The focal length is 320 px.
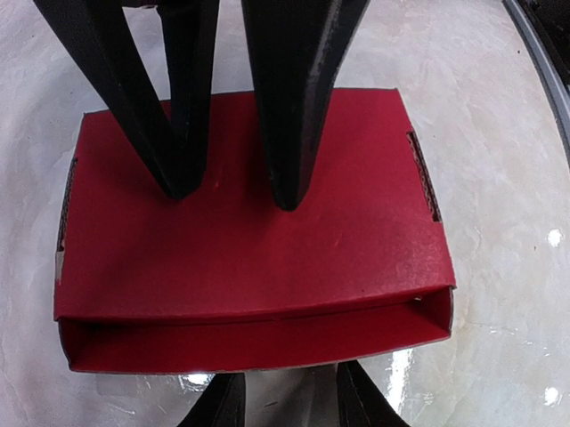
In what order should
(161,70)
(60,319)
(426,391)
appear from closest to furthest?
(60,319) < (426,391) < (161,70)

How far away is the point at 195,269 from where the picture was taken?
84mm

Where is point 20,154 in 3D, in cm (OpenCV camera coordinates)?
(-14.1, -3.2, 12.4)

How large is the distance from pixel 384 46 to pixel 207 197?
0.140m

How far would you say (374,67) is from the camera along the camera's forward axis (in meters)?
0.152

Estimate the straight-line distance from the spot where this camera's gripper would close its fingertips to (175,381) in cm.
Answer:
4.0

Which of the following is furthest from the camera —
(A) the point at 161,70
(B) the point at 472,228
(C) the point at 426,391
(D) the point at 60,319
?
(A) the point at 161,70

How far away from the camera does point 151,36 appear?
0.509 feet

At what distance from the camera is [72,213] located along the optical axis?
0.286ft

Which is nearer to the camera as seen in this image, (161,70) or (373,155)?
(373,155)

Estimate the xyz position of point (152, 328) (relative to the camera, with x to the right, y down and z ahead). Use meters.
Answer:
(-0.042, 0.036, 0.089)

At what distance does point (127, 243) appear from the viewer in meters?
0.085

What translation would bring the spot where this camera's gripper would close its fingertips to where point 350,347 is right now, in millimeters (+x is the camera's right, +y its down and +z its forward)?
(18, -12, -9)

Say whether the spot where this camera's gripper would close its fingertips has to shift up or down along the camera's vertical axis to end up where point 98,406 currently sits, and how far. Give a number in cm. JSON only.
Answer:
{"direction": "down", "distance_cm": 2.2}

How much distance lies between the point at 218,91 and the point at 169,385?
128 mm

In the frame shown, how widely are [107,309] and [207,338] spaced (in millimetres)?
31

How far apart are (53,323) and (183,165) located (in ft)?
0.288

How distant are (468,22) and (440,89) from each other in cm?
10.4

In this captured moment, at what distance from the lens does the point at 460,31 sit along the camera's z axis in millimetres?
176

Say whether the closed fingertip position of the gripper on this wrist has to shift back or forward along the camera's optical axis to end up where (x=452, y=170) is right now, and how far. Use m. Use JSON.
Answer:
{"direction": "forward", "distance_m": 0.037}

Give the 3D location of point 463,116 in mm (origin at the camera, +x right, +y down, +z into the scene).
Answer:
(95, -52, 144)

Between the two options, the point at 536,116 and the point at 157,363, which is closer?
the point at 157,363

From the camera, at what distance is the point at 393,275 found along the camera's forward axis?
3.35 inches

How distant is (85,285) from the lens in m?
0.079

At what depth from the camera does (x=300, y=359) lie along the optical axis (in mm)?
82
